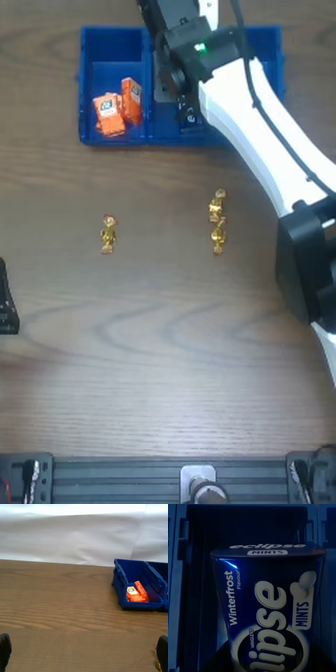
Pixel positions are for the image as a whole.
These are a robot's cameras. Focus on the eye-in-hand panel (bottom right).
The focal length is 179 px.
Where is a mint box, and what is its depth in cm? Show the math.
Pixel: (268, 623)
Edges: (223, 614), (315, 613)
Size in pixels = √((315 − 223)² + (614 − 613)²) = 92 px
Real size ≈ 3.4 cm
Distance from the camera = focal length × real size ÷ size in pixels = 179 × 3.4 ÷ 92 = 6.6 cm
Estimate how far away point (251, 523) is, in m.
0.152
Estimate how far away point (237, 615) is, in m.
0.066
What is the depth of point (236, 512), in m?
0.137
